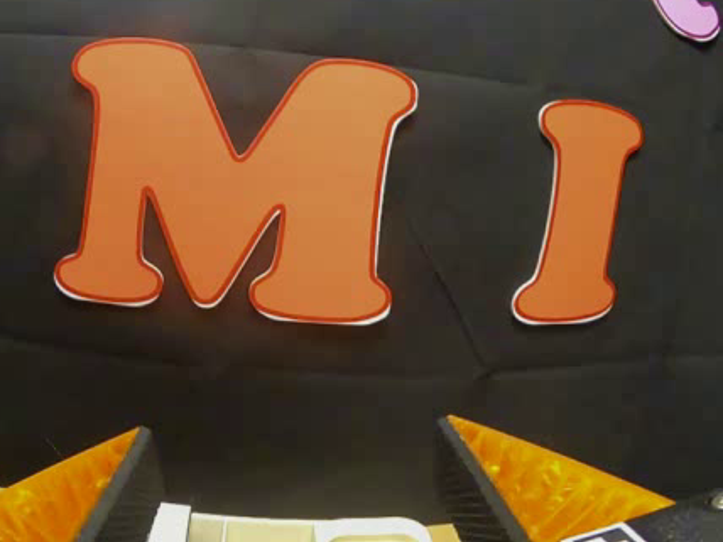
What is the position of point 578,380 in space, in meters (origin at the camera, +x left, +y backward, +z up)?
(-0.268, -0.618, -0.159)

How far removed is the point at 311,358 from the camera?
1.860 ft

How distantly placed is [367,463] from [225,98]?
19.50 inches

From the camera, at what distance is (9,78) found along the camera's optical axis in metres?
0.45

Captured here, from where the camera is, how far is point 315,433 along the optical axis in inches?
23.57

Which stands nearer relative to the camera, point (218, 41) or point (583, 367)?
point (218, 41)

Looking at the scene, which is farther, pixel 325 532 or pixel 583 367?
pixel 583 367

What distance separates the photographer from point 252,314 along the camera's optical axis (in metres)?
0.55

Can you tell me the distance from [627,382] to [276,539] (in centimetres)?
46.9

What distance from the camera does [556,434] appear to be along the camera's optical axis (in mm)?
633

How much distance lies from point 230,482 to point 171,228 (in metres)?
0.36

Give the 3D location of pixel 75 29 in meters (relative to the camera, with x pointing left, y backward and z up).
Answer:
(0.296, -0.455, 0.282)

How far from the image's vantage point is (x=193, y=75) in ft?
1.57

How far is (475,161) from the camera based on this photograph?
0.54 m

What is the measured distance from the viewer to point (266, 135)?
19.66 inches

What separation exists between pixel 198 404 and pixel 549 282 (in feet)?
1.36

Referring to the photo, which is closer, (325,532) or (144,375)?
(325,532)

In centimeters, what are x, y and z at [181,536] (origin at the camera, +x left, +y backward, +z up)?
(12.5, -35.6, -23.8)

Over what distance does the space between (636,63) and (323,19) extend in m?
0.39

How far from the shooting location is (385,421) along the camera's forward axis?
60.2 cm

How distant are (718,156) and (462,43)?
40.7 centimetres
